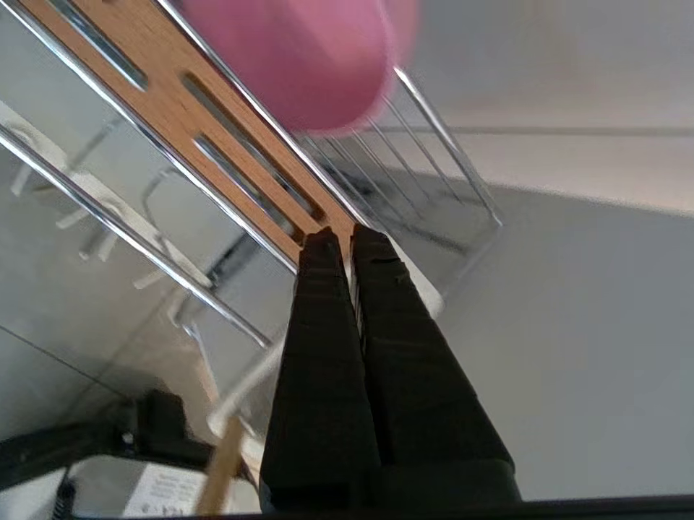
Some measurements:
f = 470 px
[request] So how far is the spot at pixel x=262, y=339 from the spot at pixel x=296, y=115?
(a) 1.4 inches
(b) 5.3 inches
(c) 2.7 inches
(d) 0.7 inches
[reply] b
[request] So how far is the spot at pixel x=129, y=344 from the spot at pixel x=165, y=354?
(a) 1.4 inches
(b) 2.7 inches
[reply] b
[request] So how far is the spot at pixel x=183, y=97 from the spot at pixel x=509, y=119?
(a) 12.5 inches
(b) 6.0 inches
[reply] a
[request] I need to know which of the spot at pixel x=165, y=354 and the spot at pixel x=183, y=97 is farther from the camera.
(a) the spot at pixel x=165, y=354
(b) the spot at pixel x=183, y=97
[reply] a
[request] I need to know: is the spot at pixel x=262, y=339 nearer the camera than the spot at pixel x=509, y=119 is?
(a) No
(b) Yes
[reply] b
